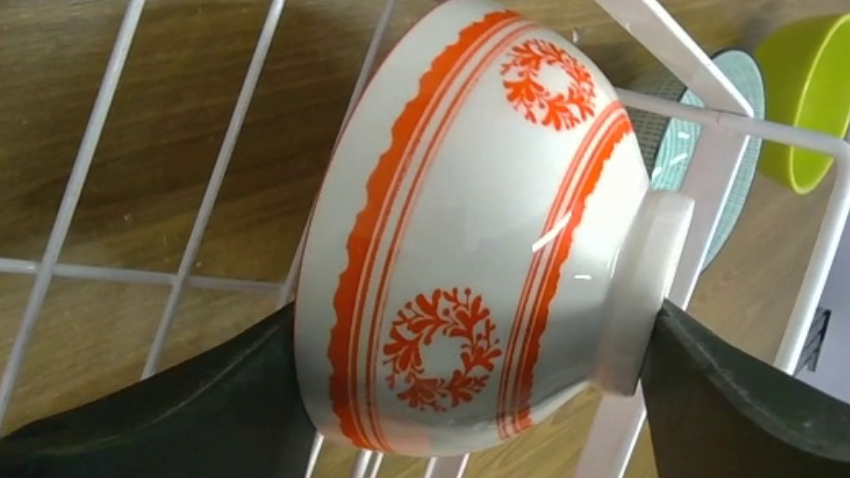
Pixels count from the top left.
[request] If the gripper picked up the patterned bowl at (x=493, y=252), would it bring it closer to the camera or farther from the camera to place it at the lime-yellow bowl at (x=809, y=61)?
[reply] farther
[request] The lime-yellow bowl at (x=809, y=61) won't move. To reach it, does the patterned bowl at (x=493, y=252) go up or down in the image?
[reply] up
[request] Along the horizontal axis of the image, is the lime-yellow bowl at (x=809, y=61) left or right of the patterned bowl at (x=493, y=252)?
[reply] right
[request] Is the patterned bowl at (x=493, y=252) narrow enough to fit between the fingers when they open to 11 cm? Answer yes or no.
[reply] yes
